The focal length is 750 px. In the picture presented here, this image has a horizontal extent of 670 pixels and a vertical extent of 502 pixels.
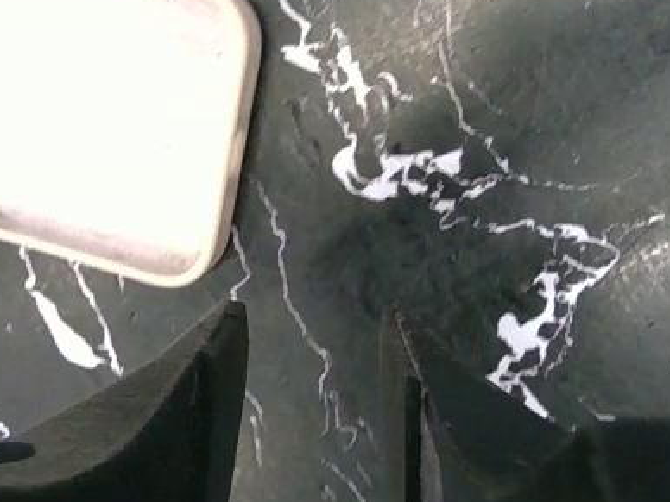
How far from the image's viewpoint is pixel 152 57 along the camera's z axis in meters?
0.185

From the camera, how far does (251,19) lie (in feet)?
0.577

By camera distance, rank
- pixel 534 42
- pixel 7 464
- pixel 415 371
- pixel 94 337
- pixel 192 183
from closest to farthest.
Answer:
1. pixel 7 464
2. pixel 415 371
3. pixel 534 42
4. pixel 192 183
5. pixel 94 337

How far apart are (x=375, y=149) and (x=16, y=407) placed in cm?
13.6

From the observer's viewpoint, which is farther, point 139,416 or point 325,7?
point 325,7

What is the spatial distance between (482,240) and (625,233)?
3.3cm

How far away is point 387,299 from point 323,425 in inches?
1.62

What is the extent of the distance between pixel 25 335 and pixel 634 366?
0.167 meters

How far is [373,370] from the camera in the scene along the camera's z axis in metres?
0.196

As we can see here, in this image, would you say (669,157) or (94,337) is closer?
(669,157)

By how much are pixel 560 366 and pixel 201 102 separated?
0.110m

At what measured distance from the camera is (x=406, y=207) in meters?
0.182

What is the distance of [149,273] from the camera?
0.195 m

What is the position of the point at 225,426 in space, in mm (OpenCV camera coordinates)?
(-20, 32, 137)

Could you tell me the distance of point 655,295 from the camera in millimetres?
174

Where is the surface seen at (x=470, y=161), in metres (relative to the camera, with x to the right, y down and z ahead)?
(0.032, -0.021, 0.175)

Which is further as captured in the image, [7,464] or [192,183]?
[192,183]

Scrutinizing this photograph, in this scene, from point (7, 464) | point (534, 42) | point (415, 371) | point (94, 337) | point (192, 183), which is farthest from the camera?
point (94, 337)

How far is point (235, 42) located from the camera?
177mm

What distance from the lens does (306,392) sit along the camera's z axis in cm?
20.3

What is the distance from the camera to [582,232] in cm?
17.4

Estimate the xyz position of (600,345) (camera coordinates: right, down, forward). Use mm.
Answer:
(64, 23, 180)

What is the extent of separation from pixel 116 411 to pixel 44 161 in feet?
0.420
